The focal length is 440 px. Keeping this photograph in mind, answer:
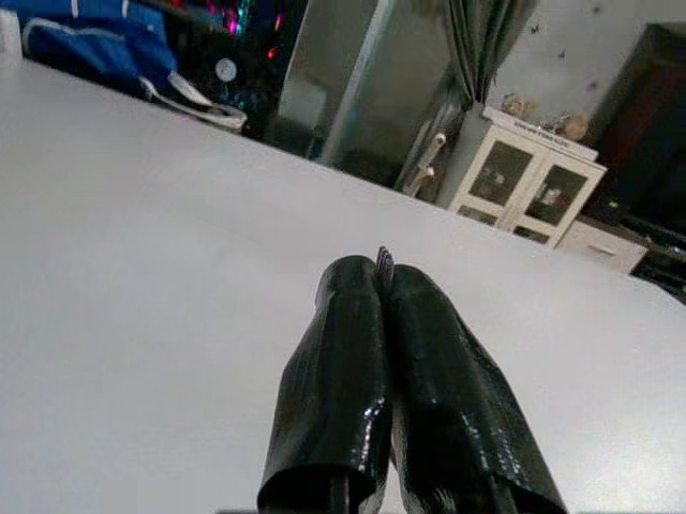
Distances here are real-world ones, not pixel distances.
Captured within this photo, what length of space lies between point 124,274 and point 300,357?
10.62 inches

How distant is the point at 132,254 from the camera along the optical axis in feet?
1.057

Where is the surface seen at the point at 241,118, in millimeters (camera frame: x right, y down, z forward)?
(-195, -257, 825)

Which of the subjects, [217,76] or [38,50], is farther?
[217,76]

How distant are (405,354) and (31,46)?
0.861 m

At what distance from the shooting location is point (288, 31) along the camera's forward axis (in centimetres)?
113.2

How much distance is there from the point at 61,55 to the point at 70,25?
4.9 cm

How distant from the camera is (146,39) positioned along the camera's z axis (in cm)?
75.5

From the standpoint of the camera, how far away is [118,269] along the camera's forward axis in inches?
11.80

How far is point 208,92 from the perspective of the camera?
94.4cm

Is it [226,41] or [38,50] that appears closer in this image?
[38,50]

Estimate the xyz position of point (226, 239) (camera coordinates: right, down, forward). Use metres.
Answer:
(-0.108, -0.013, 0.399)

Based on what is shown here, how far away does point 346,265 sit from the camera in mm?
94

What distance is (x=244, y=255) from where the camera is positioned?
0.385 m

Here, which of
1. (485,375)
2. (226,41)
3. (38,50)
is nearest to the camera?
(485,375)

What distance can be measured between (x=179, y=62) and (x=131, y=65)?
0.246 metres

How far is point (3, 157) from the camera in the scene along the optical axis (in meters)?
0.379

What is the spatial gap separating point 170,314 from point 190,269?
0.203 feet

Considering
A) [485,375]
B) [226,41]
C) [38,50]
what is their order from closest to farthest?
1. [485,375]
2. [38,50]
3. [226,41]

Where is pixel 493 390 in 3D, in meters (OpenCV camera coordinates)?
(0.022, 0.020, 0.064)

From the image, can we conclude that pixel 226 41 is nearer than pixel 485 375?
No

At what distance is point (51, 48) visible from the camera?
27.20 inches

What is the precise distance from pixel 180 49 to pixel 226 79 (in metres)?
0.117
